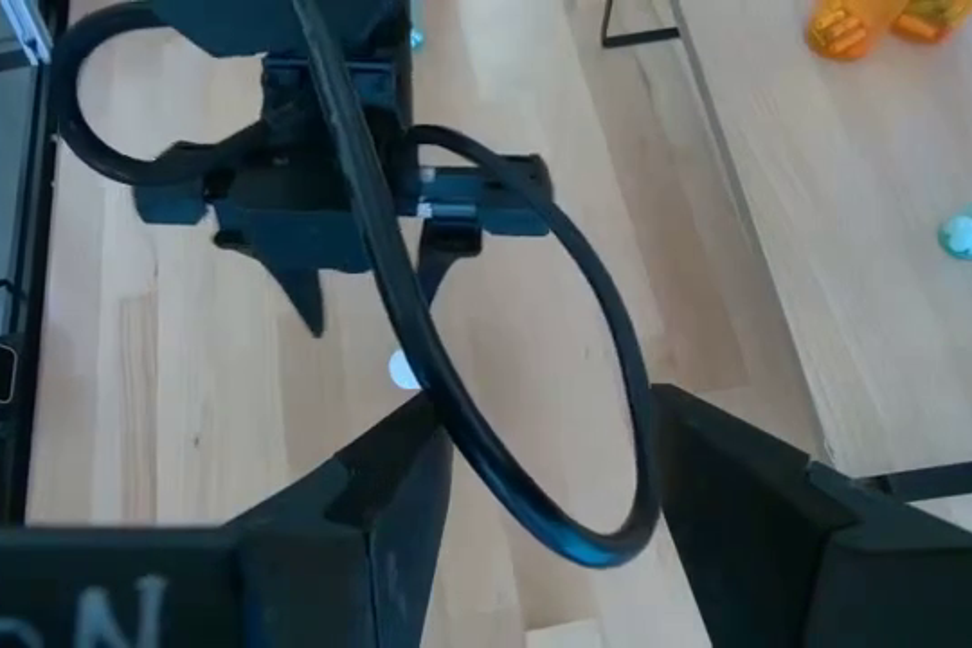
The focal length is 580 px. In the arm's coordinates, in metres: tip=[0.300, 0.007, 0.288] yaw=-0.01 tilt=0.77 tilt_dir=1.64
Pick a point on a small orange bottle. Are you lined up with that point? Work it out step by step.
Small orange bottle: pixel (841, 29)
Where the gripper would land, going straight down: (538, 526)
Error right in the image ≈ 0.172 m
Error up in the image ≈ 0.246 m
Image right, in the arm's axes = (cos(yaw), sin(yaw)) = (cos(-0.01), sin(-0.01)) = (1.000, -0.010)
Image up, in the arm's axes = (-sin(yaw), cos(yaw)) = (0.010, 1.000)
Move = error right × image right + error up × image up = 0.172 × (1.000, -0.010) + 0.246 × (0.010, 1.000) = (0.174, 0.244) m
Goal = tip + move = (0.300, 0.007) + (0.174, 0.244) = (0.474, 0.251) m
Distance to move = √(0.174² + 0.244²) = 0.300 m
Lined up (within 0.02 m)? 0.300 ≥ 0.02, so no
